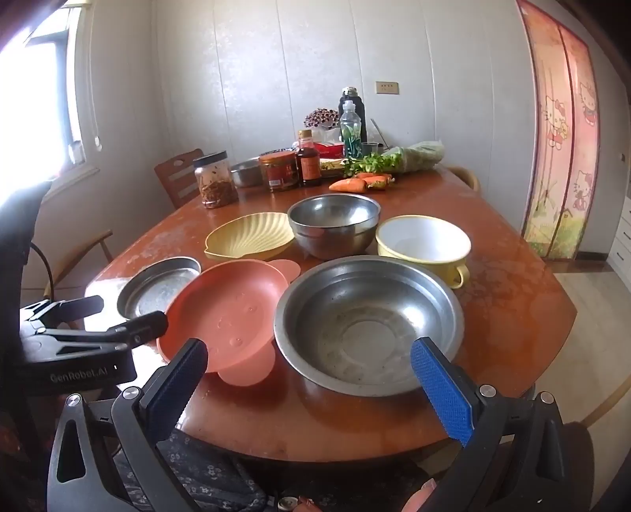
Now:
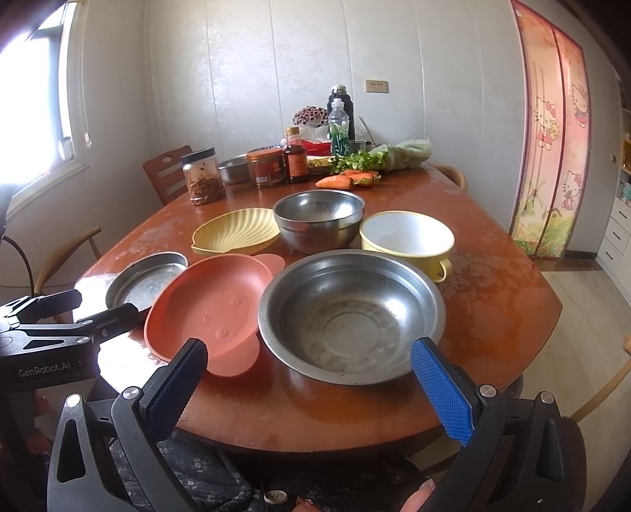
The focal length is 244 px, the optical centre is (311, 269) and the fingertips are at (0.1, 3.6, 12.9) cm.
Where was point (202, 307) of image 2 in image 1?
[215, 314]
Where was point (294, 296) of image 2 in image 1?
[310, 304]
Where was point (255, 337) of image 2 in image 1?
[270, 345]
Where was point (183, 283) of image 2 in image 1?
[196, 289]
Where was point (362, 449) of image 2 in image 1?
[376, 459]
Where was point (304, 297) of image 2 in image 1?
[320, 304]
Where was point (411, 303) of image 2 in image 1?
[429, 310]
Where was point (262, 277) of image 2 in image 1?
[277, 283]
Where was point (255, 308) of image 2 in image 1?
[270, 316]
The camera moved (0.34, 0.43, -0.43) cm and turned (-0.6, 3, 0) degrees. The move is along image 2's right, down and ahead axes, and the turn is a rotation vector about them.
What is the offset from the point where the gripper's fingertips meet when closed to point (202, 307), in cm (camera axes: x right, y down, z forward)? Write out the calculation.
In image 1: (215, 314)
Lens distortion: small
With the camera's turn undone = (215, 314) rotated by (0.6, -3, 0) degrees = (200, 312)
Disparity in y = 312 − 307 = 5 px, too small to triangulate
Depth ≈ 24.6 cm
Right of the camera ≈ -11.9 cm
Down from the camera ≈ 4.1 cm
Offset = (right, down, depth) − fingertips = (-11.9, 4.1, 24.6) − (0.1, 3.6, 12.9) = (-12.0, 0.5, 11.7) cm
Would closing now pinch that exact spot? no
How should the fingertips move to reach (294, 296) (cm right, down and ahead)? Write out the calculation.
In image 1: (310, 304)
Lens distortion: small
With the camera's turn undone = (310, 304) rotated by (0.6, -3, 0) degrees = (297, 301)
Disparity in y = 301 − 296 = 5 px, too small to triangulate
Depth ≈ 21.9 cm
Right of the camera = (x − centre x) × depth / focal length = (294 − 311) × 21.9 / 244 = -1.5 cm
Down from the camera = (y − centre y) × depth / focal length = (296 − 269) × 21.9 / 244 = 2.4 cm
Offset = (right, down, depth) − fingertips = (-1.5, 2.4, 21.9) − (0.1, 3.6, 12.9) = (-1.6, -1.2, 9.0) cm
Would closing now pinch that exact spot? no
